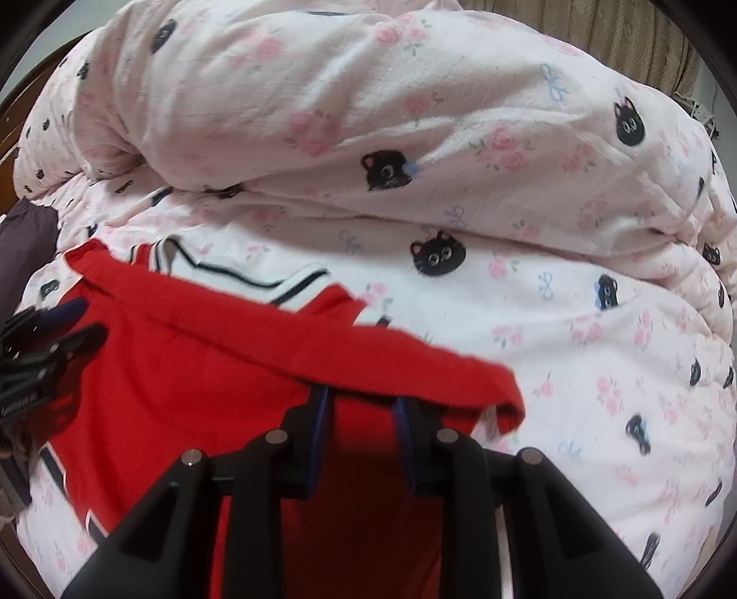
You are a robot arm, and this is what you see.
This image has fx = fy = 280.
camera range to point <378, 73>: 8 centimetres
est. distance point <323, 507> to point <221, 294>: 11 centimetres
est. distance point <378, 73> to point <363, 507>: 17 centimetres
point <363, 507> distance from lens: 9 centimetres
farther target (point <323, 507>, point <138, 421>): Point <138, 421>
point <371, 412> camera depth: 10 centimetres
